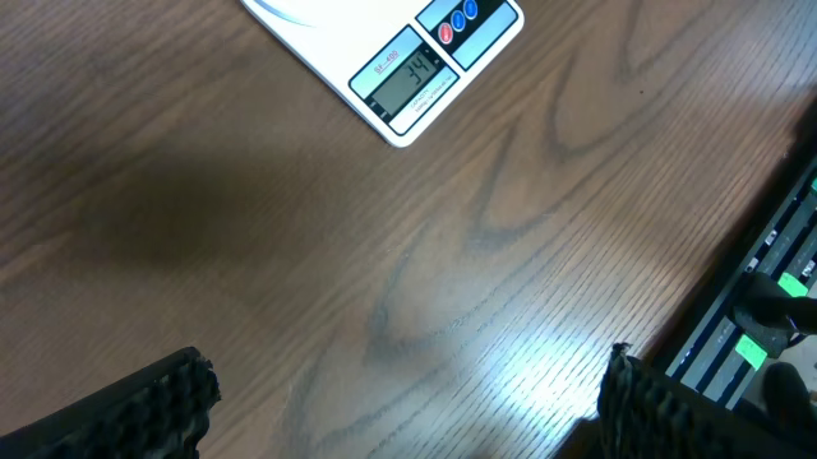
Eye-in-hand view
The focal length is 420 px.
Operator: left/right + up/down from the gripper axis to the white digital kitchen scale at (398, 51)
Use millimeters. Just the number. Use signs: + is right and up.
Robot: [-9, 56]
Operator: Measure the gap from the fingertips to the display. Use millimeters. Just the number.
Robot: 261
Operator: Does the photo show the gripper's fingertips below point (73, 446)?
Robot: no
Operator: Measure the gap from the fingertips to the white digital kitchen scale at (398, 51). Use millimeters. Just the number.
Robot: 268
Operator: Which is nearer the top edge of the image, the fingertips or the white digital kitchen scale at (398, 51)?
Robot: the white digital kitchen scale at (398, 51)
